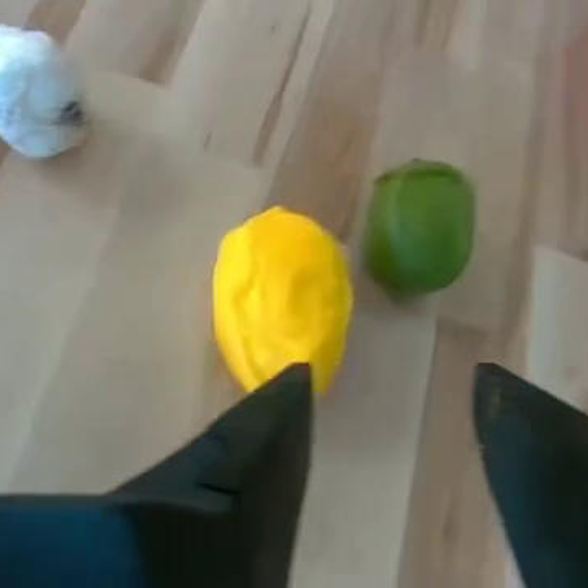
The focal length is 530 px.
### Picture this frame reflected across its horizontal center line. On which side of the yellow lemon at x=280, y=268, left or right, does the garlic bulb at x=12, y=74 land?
Left.

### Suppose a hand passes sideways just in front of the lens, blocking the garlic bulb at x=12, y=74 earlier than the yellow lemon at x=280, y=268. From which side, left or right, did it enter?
Left.

